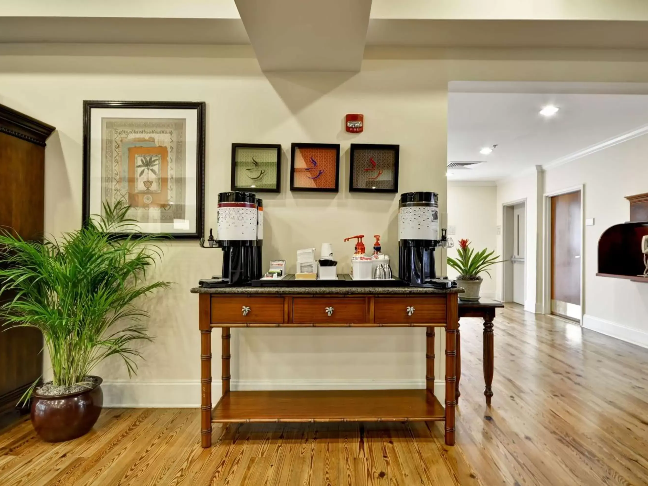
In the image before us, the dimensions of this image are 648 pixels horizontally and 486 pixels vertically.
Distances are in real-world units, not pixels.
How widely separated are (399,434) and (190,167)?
2.13 m

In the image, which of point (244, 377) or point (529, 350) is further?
point (529, 350)

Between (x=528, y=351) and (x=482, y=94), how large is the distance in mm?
2601

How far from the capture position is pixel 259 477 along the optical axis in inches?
62.3

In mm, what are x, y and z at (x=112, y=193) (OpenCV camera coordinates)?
(-1426, -336, 2298)

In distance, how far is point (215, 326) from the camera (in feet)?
5.85

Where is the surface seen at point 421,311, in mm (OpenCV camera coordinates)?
(520, 368, 1794)

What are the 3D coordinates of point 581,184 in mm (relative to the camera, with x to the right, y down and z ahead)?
(3551, -805, 4597)

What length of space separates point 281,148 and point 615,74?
2.34m

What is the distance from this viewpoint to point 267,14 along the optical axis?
1.75 meters

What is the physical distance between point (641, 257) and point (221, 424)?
173 inches

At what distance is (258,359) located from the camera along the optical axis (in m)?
2.28

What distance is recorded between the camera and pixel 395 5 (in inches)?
77.7

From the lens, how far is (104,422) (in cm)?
207

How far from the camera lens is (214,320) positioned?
5.84ft

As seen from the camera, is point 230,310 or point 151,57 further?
point 151,57

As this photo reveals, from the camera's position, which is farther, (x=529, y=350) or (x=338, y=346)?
(x=529, y=350)

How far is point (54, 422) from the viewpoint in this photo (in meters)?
1.80

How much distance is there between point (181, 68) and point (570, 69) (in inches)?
104

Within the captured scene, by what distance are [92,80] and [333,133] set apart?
5.45 feet

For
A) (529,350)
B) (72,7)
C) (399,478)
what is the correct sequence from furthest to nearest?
(529,350) > (72,7) > (399,478)

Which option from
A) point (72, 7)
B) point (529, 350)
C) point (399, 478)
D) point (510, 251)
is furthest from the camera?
point (510, 251)

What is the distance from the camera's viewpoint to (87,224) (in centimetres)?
226
